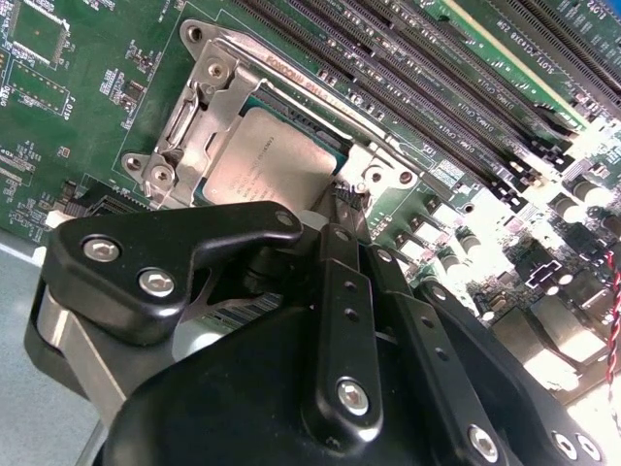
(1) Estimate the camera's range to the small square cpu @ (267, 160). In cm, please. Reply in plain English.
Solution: Roughly 14.4 centimetres.
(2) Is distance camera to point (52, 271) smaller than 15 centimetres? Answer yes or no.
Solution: Yes.
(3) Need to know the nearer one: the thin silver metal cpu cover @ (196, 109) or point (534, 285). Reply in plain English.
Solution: It looks like the thin silver metal cpu cover @ (196, 109) is nearer.
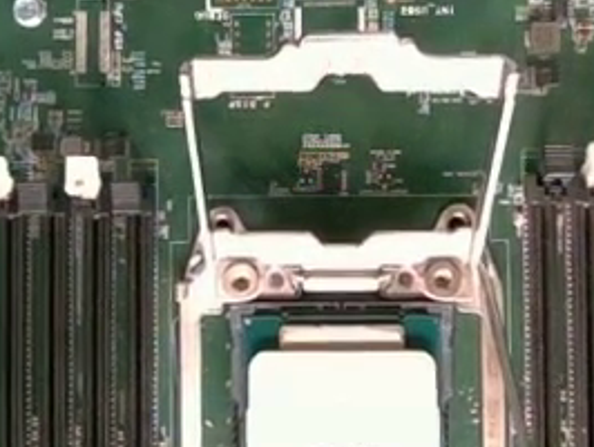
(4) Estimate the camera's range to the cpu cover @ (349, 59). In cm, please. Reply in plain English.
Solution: Roughly 15.7 centimetres.
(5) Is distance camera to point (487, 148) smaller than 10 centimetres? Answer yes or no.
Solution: No.
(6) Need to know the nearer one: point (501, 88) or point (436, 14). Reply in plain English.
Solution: It looks like point (501, 88) is nearer.
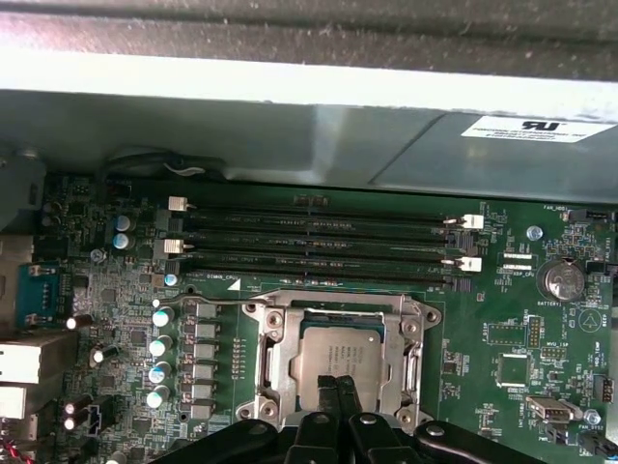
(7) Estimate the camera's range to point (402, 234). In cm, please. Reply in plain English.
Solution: Roughly 19.7 centimetres.
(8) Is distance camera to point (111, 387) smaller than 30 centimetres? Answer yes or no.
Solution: Yes.
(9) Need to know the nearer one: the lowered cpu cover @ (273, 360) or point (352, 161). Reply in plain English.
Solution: It looks like point (352, 161) is nearer.
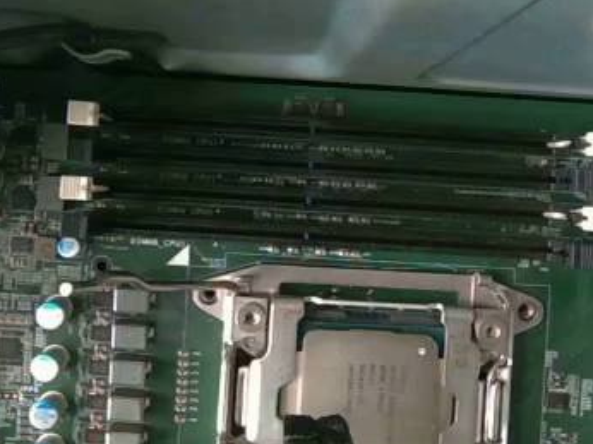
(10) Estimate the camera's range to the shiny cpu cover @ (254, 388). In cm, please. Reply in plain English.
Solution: Roughly 19.6 centimetres.
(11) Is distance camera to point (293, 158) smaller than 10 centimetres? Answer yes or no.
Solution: No.
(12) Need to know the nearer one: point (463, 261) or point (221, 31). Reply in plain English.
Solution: It looks like point (221, 31) is nearer.
